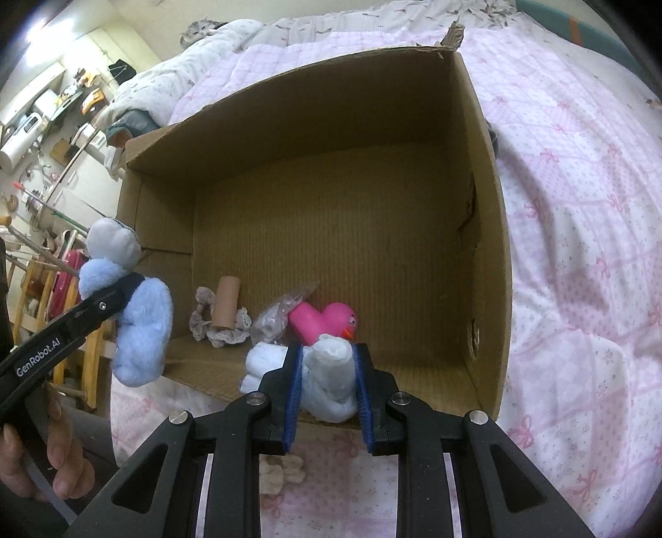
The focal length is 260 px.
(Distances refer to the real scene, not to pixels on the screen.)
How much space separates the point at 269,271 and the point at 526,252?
23.1 cm

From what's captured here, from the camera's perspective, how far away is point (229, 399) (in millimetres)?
123

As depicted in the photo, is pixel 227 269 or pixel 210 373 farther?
pixel 227 269

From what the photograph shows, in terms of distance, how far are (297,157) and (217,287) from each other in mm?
151

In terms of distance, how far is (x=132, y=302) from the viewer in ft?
0.440

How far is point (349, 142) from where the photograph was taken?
0.605ft

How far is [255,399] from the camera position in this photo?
0.076 meters

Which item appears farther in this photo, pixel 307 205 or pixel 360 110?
pixel 307 205

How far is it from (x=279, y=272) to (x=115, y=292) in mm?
137

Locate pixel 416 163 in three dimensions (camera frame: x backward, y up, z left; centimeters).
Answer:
(-17.9, 9.9, -7.0)

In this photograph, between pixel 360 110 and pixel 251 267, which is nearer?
pixel 360 110

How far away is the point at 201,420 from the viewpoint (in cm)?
6.8

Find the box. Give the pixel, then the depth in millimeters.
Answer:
(331, 232), 204 millimeters

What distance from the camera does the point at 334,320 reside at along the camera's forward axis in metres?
0.175

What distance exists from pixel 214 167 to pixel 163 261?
0.110 metres

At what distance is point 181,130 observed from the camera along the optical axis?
14.2cm

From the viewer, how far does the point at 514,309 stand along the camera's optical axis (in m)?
0.161

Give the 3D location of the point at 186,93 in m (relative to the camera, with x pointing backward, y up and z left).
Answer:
(-0.434, 0.497, 0.367)
